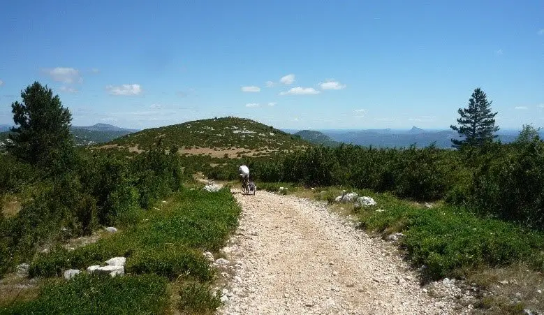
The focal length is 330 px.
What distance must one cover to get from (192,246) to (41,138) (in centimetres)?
2587

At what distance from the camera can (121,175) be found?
1361cm

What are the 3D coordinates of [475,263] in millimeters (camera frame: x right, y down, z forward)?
(5174, 2693, 8383)

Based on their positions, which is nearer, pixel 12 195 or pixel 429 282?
pixel 429 282

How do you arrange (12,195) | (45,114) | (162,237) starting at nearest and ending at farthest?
(162,237)
(12,195)
(45,114)

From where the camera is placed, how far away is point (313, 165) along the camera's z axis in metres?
24.6

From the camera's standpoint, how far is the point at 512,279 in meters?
7.54

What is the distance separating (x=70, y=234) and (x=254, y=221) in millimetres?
6773

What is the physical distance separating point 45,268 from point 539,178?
1574 centimetres

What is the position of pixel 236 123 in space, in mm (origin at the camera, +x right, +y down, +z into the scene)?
(-8442, -7946, 78312)

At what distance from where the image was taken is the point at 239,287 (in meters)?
8.31

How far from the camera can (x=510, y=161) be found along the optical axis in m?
15.0

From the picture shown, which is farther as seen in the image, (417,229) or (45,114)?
(45,114)

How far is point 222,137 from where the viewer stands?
205ft

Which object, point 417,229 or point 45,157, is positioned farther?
point 45,157

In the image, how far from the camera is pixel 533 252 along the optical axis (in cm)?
845

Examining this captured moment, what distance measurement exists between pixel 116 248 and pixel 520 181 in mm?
14342

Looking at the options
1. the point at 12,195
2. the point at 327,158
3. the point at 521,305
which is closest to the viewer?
the point at 521,305

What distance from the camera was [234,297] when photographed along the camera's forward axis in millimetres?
7816

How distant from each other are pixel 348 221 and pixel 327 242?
2.62 m

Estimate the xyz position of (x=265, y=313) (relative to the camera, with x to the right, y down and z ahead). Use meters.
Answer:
(-0.14, 3.41, 7.20)

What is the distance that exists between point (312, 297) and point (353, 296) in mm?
1004

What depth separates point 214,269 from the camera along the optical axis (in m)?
8.83
